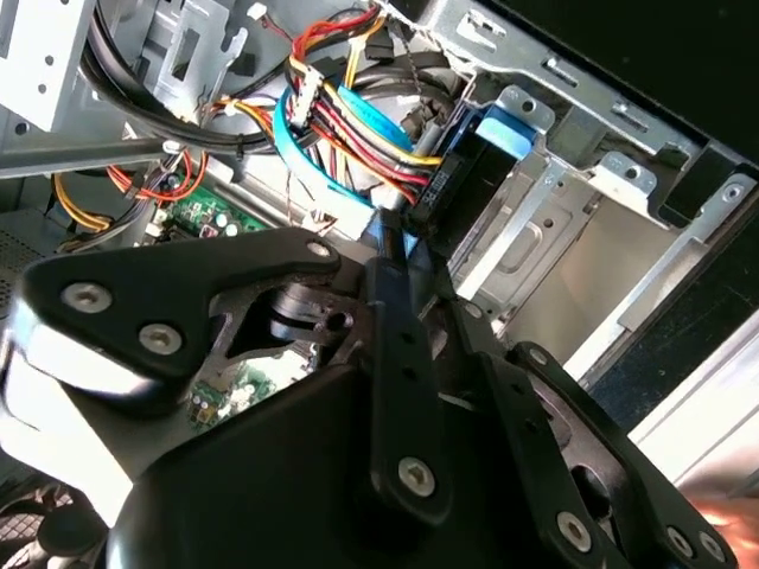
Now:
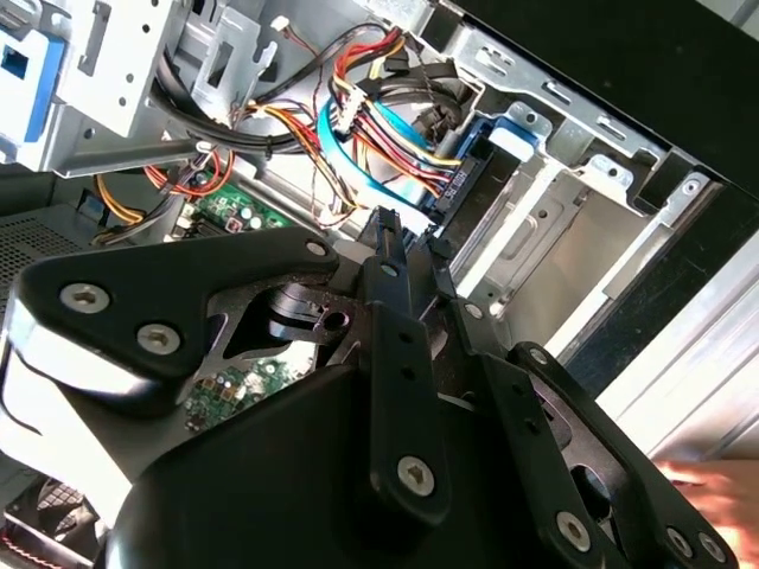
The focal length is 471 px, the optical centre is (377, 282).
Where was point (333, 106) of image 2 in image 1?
[291, 94]
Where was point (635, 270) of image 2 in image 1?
[658, 296]
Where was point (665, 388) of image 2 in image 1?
[686, 417]
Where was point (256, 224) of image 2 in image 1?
[232, 232]
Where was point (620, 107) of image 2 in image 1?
[642, 88]
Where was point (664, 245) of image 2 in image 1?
[697, 266]
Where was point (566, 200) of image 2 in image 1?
[574, 208]
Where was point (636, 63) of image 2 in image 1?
[663, 31]
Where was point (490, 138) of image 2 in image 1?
[477, 131]
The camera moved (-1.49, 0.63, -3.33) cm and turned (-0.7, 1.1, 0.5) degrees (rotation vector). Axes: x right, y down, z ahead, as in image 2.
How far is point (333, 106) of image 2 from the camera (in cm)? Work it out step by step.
Same point in image 1: (291, 94)
Lens distortion: small
Corrected for the turn = (291, 94) rotated by (0.7, -1.1, -0.5) degrees = (279, 87)
Shift in x = 279 - 333 = -54 px
Pixels from centre = 279 - 377 = -98 px
Depth = (focal length · move right - pixels from centre · move ahead) / shift = (471 · (-1.49) - (-98) · (-3.33)) / (-54) = (-701.79 - 326.34) / (-54) = -1028.13 / (-54) = 19.0 cm
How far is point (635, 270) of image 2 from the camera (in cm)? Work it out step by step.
Same point in image 1: (658, 296)
Lens distortion: small
Corrected for the turn = (658, 296) rotated by (0.7, -1.1, -0.5) degrees = (646, 288)
Shift in y = 288 - 270 = 18 px
Pixels from centre = 288 - 282 = 6 px
Depth = (focal length · move down - pixels from centre · move ahead) / shift = (471 · 0.63 - 6 · (-3.33)) / 18 = (296.73 - (-19.98)) / 18 = 316.71 / 18 = 17.6 cm
